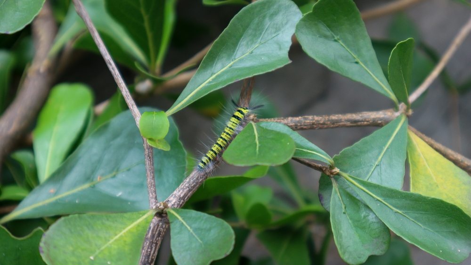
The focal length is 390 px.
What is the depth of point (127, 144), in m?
0.16
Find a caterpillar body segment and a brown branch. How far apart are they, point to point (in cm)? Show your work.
Caterpillar body segment: pixel (223, 137), depth ~ 15.7 cm
Brown branch: pixel (337, 120), depth ~ 15.6 cm
Difference in the image plane ~ 4.6 cm
Depth difference = 15.7 - 15.6 = 0.1 cm
Straight-line distance = sqrt(difference in the image plane**2 + depth difference**2) = sqrt(4.6**2 + 0.1**2) = 4.6 cm
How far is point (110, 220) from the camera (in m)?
0.12
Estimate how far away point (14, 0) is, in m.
0.14
